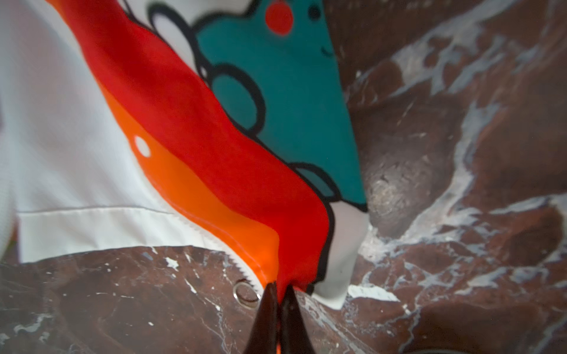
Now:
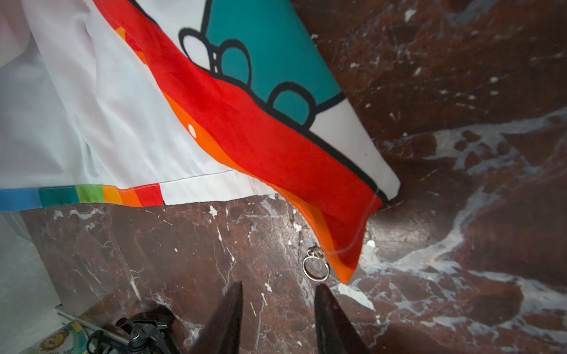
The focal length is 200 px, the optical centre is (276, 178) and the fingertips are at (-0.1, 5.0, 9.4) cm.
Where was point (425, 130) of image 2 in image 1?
[381, 57]
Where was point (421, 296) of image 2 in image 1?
[445, 263]
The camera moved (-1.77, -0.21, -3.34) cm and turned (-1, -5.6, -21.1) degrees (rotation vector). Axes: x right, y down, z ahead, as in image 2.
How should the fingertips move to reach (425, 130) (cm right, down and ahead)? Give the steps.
In image 1: (381, 57)
Lens distortion: small, but non-square pixels can throw off triangulation
Estimated depth: about 10.4 cm
Right of the camera = (x - centre x) * depth / focal length = (425 - 276) * 10.4 / 200 = 7.7 cm
Down from the camera = (y - centre y) * depth / focal length = (130 - 178) * 10.4 / 200 = -2.5 cm
Offset = (right, down, depth) - fingertips = (7.7, -2.5, 10.4) - (-0.1, 5.0, 9.4) = (7.8, -7.5, 1.0) cm
Between the fingers? no
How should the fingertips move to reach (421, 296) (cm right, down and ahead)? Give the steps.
In image 1: (445, 263)
Lens distortion: small, but non-square pixels can throw off triangulation
Estimated depth: about 12.6 cm
Right of the camera: about 9.2 cm
Down from the camera: about 7.0 cm
Offset = (right, down, depth) - fingertips = (9.2, 7.0, 12.6) - (-0.1, 5.0, 9.4) = (9.3, 2.0, 3.2) cm
Between the fingers? no
